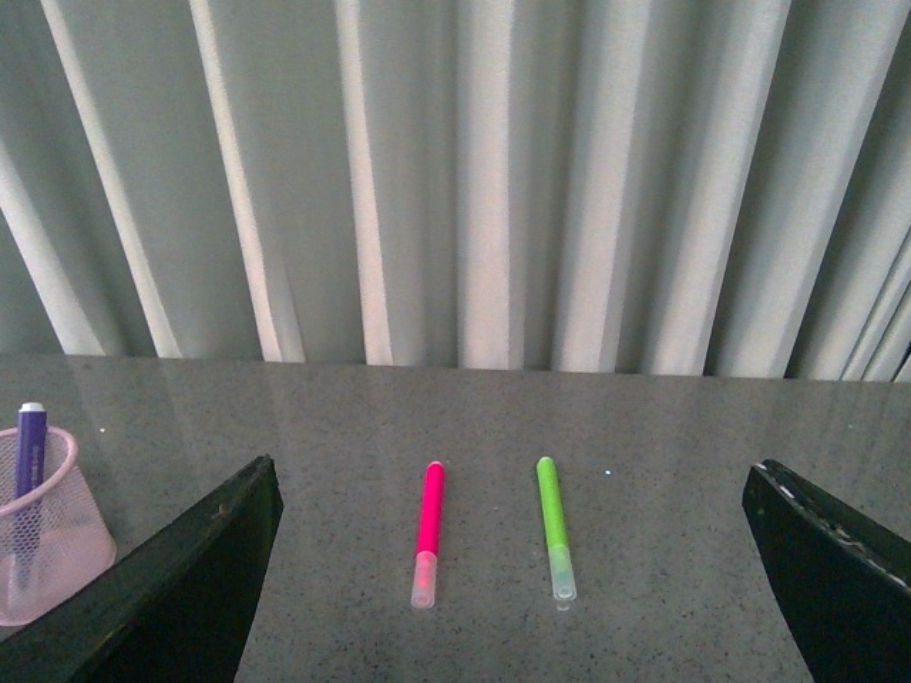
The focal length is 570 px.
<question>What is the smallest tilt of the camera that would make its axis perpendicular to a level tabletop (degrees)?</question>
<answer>62°</answer>
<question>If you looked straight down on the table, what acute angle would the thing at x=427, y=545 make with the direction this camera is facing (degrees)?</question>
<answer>3°</answer>
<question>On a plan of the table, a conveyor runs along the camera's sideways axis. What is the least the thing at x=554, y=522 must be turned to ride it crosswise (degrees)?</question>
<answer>2°</answer>
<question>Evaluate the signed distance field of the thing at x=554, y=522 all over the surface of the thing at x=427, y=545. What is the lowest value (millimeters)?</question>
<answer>79 millimetres</answer>
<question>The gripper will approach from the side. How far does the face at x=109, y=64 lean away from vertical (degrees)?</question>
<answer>5°</answer>
